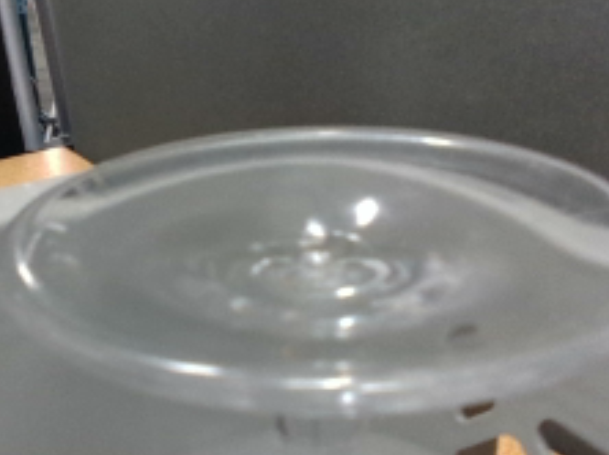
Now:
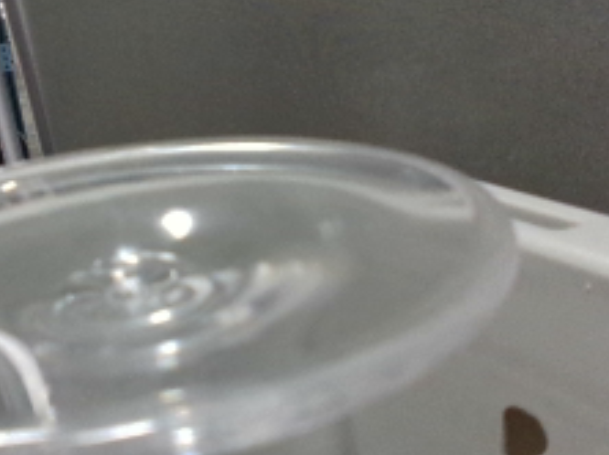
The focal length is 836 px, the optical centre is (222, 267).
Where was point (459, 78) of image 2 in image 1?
[460, 57]
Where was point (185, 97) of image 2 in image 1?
[198, 56]
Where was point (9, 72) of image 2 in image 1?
[22, 14]
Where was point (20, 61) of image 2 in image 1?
[35, 4]
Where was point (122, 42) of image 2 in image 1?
out of view
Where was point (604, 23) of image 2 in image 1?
[598, 15]
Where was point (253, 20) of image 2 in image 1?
out of view
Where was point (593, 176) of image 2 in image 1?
[579, 160]
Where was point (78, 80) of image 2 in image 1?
[93, 32]
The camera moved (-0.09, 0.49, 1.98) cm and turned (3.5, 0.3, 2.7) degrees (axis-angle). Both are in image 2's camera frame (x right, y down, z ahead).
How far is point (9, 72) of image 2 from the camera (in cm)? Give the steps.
In image 1: (22, 14)
Lens distortion: small
With the camera's turn undone = (22, 14) rotated by (-3.5, -0.3, -2.7) degrees = (10, 78)
Shift in y = 78 − 72 = 6 px, too small to triangulate
Estimated depth ≈ 73.8 cm
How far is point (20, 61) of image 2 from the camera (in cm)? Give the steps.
In image 1: (35, 4)
Lens distortion: small
With the camera's turn undone = (35, 4) rotated by (-3.5, -0.3, -2.7) degrees = (23, 68)
Shift in y = 68 − 61 = 7 px, too small to triangulate
Estimated depth ≈ 71.8 cm
